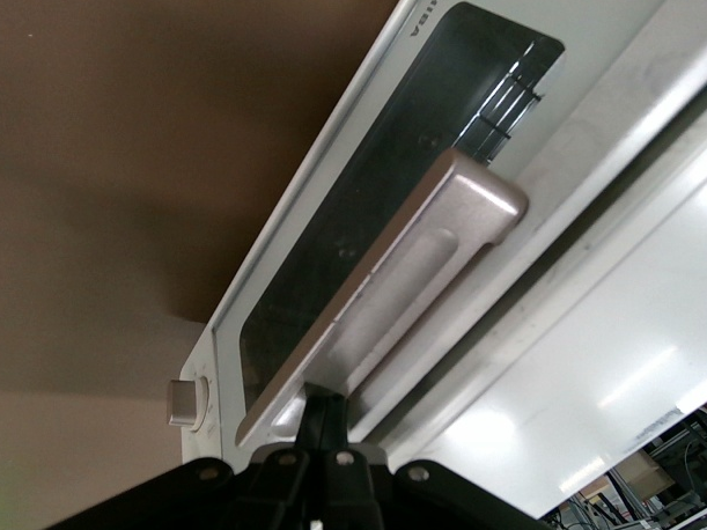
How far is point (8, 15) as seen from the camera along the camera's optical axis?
0.206 m

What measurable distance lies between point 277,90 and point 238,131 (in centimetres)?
3.4

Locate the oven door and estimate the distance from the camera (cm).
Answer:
[334,262], 22.4 cm

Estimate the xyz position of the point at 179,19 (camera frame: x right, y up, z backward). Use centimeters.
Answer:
(-8.9, 12.6, -22.8)

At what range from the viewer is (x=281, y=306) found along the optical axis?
25.5 cm

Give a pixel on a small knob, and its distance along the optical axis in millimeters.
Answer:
(186, 402), 305 millimeters

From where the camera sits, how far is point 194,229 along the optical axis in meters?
0.312

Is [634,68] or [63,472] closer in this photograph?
[634,68]

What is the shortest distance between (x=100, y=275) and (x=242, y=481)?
0.262 m

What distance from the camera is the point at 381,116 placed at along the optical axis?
22.5 centimetres

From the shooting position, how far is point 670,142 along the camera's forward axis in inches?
4.24

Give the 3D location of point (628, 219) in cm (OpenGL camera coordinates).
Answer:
(7.2, 1.2, -11.4)

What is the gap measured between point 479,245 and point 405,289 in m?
0.025

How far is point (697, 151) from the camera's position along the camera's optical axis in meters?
0.105

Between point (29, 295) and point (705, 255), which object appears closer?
point (705, 255)

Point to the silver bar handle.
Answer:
(392,291)

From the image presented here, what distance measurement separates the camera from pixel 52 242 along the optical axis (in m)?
0.284

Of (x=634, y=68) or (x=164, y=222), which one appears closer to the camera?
(x=634, y=68)

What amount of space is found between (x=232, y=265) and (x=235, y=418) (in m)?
0.126

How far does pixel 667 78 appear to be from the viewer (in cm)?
10.9
